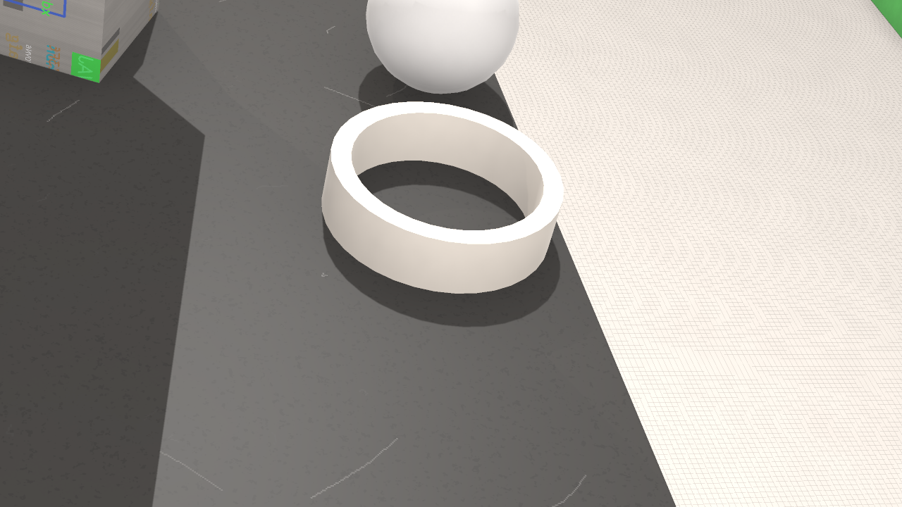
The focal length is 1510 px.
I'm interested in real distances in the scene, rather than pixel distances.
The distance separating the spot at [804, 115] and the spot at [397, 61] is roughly 2.04 metres.
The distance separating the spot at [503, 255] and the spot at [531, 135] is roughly 1.80 metres.
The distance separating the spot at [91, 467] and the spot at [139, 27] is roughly 0.25 metres.
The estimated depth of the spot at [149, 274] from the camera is 0.54 metres.
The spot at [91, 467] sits 0.46 metres from the camera.
